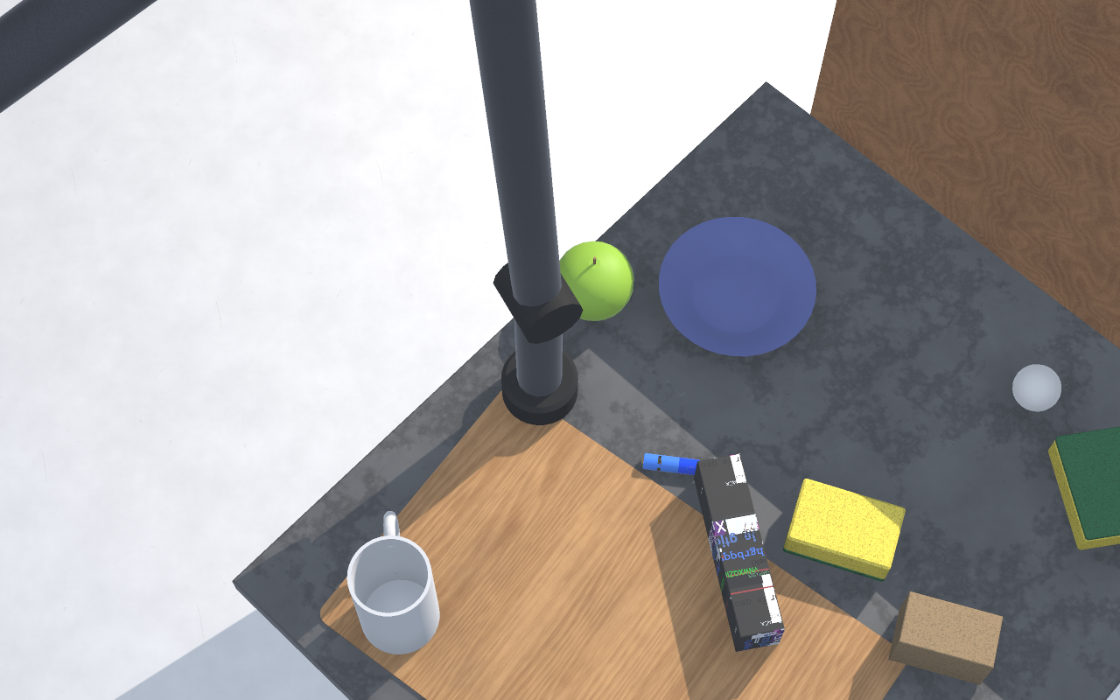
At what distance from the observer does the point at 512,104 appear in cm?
115.7

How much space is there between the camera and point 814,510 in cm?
155.0

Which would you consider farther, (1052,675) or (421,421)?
(421,421)

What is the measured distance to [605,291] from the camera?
161.5 centimetres

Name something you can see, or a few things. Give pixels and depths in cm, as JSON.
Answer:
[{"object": "battery", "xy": [669, 464], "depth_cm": 159.2}, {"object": "ball", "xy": [1037, 388], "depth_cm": 159.5}]

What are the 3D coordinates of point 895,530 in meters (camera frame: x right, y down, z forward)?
(0.289, 0.156, 1.542)

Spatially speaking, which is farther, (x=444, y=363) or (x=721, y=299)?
(x=444, y=363)

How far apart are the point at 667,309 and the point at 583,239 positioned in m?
0.783

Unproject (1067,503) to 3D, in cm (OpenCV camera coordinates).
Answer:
(44.8, 13.6, 158.1)

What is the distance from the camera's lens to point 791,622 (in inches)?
60.67

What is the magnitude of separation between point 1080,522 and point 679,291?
414 millimetres

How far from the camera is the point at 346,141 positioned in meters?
2.489

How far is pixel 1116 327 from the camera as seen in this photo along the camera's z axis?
6.121 ft

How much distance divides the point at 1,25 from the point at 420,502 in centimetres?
73.4

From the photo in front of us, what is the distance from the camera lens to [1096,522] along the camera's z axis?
5.083ft

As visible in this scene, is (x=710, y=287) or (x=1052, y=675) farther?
(x=710, y=287)

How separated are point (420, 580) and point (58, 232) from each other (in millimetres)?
1110

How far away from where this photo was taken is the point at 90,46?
950mm
